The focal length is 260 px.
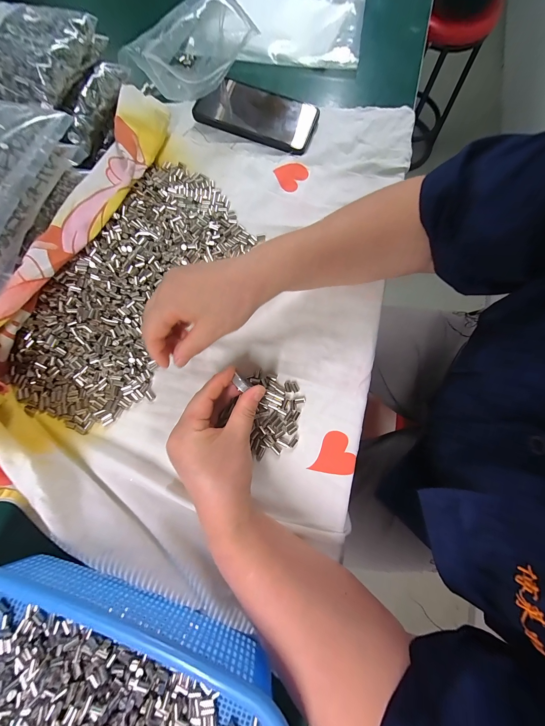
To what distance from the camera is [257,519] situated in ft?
0.691

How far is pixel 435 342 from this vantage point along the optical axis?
0.422 meters

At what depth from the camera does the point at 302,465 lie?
0.863ft

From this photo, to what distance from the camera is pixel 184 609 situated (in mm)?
220

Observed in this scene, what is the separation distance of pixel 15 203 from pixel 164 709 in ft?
1.531

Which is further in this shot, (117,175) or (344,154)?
(344,154)

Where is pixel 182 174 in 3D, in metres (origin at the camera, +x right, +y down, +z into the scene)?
(-0.120, -0.251, 0.348)

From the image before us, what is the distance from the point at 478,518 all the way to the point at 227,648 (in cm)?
21.3

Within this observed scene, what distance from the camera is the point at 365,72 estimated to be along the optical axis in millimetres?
388

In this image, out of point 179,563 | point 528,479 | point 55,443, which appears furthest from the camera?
point 55,443

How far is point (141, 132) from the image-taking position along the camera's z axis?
1.090 feet

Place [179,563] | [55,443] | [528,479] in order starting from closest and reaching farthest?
[528,479]
[179,563]
[55,443]

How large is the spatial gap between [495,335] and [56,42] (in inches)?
20.67

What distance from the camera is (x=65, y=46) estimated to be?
0.277 meters

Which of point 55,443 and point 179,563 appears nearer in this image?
point 179,563

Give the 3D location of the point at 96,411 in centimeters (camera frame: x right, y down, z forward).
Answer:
(-18.4, 5.1, 27.2)

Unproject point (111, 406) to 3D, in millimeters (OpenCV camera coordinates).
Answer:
(-169, 46, 275)

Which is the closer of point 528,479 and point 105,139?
point 528,479

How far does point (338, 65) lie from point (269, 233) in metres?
0.309

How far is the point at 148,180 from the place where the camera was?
333mm

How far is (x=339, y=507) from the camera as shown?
255mm

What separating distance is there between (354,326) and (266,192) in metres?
0.211

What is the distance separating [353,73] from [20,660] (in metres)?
0.778
